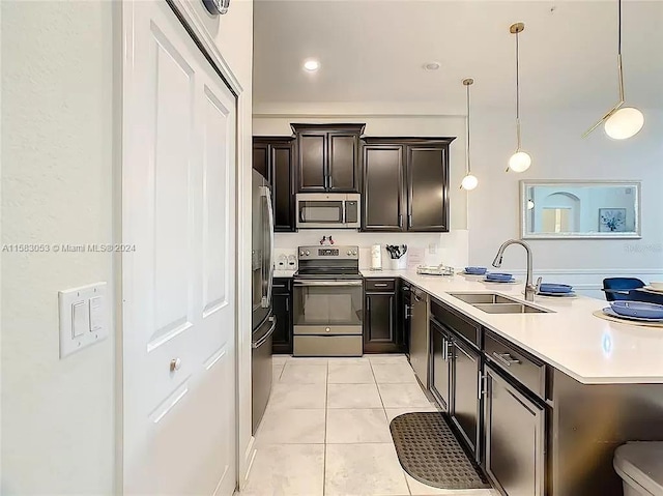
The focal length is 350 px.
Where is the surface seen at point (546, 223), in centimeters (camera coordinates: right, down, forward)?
(288, -33, 474)

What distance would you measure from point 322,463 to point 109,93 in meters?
2.09

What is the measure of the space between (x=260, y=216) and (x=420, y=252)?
281cm

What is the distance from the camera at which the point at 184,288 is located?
47.3 inches

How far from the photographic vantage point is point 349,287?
3953 millimetres

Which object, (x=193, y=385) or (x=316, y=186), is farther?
(x=316, y=186)

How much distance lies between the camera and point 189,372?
124 centimetres

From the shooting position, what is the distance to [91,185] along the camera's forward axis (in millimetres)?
718

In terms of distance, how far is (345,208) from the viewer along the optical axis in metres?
4.25

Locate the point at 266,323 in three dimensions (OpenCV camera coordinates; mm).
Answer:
(-484, 565, 2645)

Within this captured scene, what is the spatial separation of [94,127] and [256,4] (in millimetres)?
2403

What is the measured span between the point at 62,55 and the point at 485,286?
9.91ft

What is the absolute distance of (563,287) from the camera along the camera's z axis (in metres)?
2.50

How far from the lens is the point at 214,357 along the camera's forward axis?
1.53 m

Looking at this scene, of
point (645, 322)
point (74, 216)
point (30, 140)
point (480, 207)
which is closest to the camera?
point (30, 140)

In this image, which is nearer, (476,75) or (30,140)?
(30,140)

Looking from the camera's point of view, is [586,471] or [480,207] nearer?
[586,471]

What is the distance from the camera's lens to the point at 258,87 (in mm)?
4012

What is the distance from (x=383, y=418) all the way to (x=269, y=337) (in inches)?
40.8

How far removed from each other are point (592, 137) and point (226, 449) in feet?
18.4

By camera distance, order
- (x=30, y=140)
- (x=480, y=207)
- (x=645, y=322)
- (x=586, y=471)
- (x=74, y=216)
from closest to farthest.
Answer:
(x=30, y=140)
(x=74, y=216)
(x=586, y=471)
(x=645, y=322)
(x=480, y=207)

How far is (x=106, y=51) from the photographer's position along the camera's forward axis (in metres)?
0.75

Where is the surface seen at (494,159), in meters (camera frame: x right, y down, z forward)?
(2.18, -1.17, 4.72)
